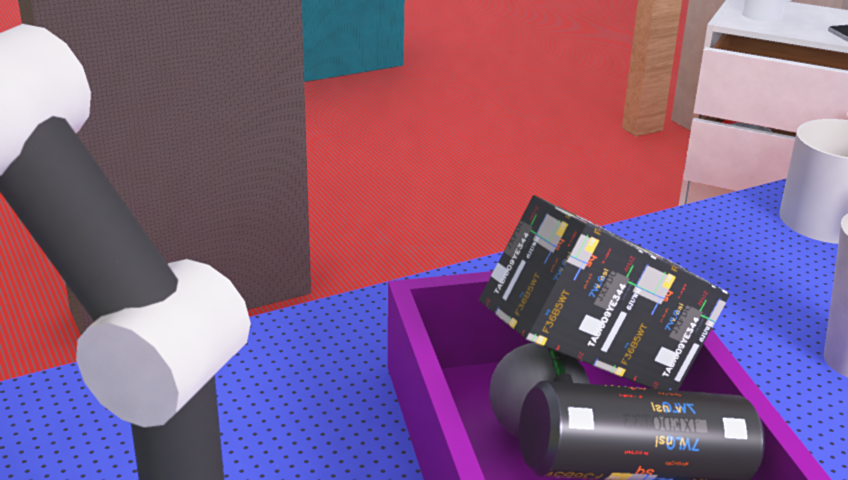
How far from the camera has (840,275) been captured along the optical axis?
770 mm

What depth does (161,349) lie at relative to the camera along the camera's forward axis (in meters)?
0.442

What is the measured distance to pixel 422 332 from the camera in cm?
70.2

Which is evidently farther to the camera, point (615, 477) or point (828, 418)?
point (828, 418)

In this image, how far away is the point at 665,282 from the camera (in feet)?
2.153

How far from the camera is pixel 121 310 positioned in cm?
45.4

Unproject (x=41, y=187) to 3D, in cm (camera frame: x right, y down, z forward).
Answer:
(-15.7, -2.2, 44.2)

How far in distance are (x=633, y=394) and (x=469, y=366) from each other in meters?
0.204

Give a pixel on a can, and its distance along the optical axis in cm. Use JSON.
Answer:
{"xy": [638, 433], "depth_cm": 59.1}

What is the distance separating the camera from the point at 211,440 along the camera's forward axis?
1.626 feet

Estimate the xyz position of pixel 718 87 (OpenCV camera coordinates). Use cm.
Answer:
(52.2, -27.0, 190.4)

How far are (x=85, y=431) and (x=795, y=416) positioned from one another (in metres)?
0.490

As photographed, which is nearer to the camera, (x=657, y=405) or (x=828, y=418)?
(x=657, y=405)

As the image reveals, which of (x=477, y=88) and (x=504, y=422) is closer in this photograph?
(x=504, y=422)

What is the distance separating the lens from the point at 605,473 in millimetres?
595

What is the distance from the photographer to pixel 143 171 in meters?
2.083

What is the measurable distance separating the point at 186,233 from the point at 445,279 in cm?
151.5

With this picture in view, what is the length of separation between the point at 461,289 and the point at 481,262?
0.172 metres
